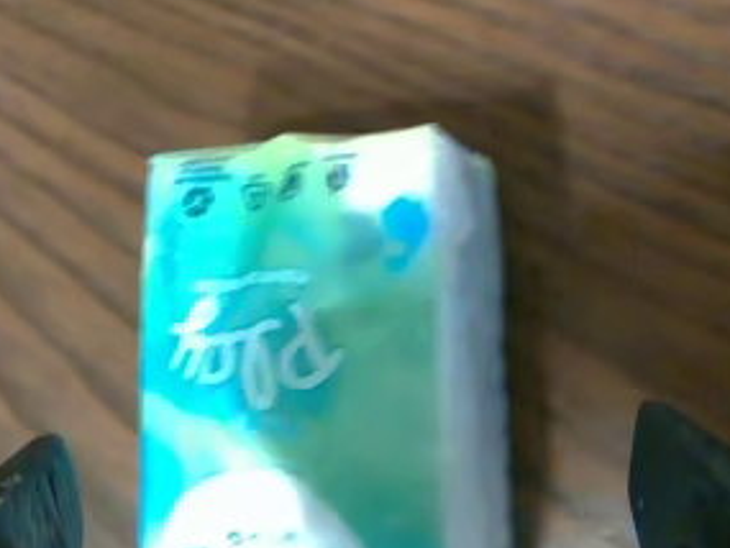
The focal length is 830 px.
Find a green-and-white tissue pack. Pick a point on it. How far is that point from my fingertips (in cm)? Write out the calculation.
Where the fingertips would meet: pixel (329, 496), depth ≈ 9.5 cm
Green-and-white tissue pack: pixel (326, 385), depth ≈ 11.2 cm
Ahead = object depth - fingertip depth = 11.2 - 9.5 = 1.7 cm
Right of the fingertips ≈ 0.0 cm
Down from the fingertips ≈ -0.9 cm
Straight-line distance = √(ahead² + right² + down²) = √(1.7² + 0.0² + (-0.9)²) = 1.9 cm
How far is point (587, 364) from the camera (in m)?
0.126
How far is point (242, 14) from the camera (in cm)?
16.5
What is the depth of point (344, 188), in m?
0.117
